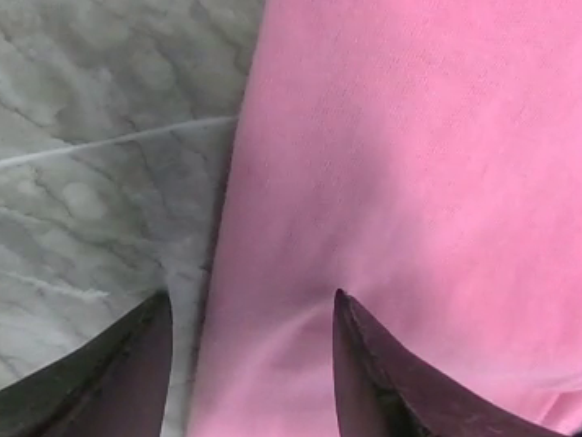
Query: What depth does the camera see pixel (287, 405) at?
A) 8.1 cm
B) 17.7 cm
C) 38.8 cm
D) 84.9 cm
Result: B)
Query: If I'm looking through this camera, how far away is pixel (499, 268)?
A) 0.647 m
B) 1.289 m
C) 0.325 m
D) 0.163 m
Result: D)
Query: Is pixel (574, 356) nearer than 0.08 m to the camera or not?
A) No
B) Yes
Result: A)
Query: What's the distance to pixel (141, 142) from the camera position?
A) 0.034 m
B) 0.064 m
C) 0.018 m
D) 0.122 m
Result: D)
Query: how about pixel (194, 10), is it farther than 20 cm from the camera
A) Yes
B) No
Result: B)
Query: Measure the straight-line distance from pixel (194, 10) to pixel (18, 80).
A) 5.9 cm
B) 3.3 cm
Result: B)
